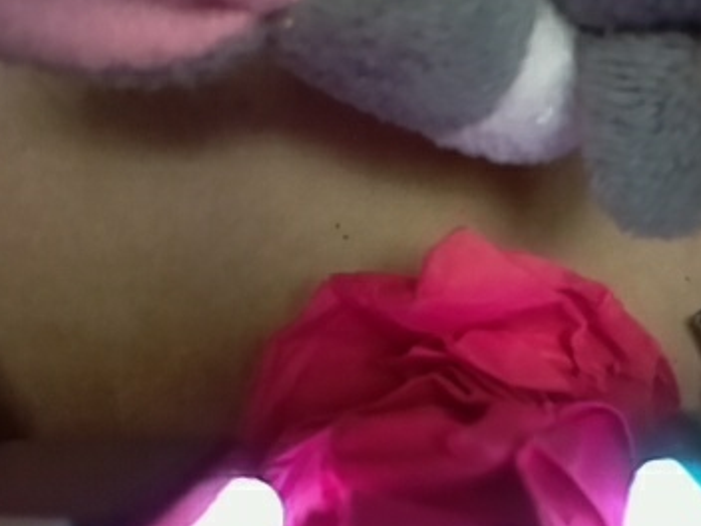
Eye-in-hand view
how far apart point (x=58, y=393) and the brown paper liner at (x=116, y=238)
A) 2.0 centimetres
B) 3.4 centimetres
A) 2.0 centimetres
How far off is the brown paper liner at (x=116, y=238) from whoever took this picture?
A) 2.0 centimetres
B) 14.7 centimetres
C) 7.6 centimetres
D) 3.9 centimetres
C) 7.6 centimetres
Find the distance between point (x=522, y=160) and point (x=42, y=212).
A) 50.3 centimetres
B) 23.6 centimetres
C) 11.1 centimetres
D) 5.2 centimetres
D) 5.2 centimetres
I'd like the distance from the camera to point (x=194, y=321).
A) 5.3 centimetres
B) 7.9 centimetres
B) 7.9 centimetres
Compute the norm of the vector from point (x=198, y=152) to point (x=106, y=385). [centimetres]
2.9 centimetres.
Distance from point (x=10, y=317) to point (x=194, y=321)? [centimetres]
2.0 centimetres.
